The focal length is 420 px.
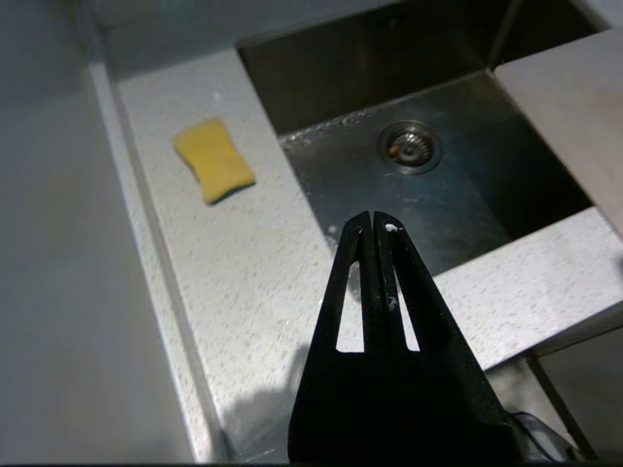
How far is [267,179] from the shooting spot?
0.47 metres

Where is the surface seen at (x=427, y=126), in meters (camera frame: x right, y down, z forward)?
(0.221, -0.203, 0.783)

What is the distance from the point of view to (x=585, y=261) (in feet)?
1.34

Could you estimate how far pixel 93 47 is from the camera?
0.57 m

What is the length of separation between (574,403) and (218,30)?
1099 mm

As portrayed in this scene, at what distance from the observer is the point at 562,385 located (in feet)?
3.22

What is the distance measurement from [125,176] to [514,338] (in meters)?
0.43

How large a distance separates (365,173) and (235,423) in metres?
0.49

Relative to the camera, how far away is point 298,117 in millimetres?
750

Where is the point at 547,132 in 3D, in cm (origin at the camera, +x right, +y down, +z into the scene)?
(28.5, -12.2, 48.8)

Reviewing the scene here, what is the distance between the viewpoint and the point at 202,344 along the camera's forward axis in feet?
1.30

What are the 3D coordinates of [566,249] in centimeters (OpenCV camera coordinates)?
(26.5, 1.6, 41.6)

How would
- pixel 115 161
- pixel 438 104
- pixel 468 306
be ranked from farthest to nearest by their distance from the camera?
pixel 438 104 > pixel 115 161 > pixel 468 306

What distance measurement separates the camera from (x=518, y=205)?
0.69 metres

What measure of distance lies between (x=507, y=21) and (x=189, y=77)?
0.53 m

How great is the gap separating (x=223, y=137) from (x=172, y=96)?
10.6cm

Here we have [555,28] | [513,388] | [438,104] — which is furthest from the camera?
[513,388]

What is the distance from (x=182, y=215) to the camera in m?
0.46

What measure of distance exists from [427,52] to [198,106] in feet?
1.43

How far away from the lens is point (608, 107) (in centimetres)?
50.1

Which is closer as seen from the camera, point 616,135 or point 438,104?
point 616,135

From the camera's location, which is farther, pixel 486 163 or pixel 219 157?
pixel 486 163

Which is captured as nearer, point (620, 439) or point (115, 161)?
point (115, 161)
